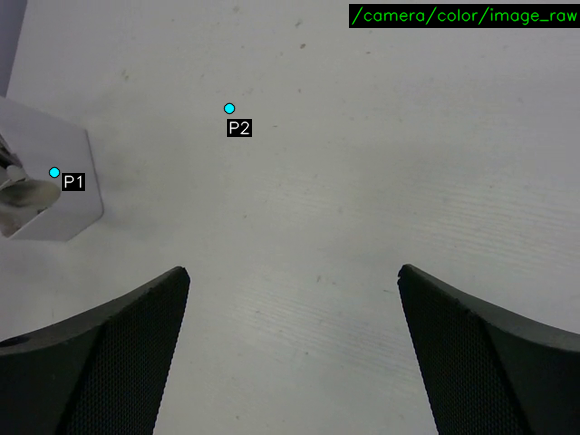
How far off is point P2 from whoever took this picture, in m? 0.391 m
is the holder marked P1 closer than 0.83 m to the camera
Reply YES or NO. YES
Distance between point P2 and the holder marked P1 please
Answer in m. 0.225 m
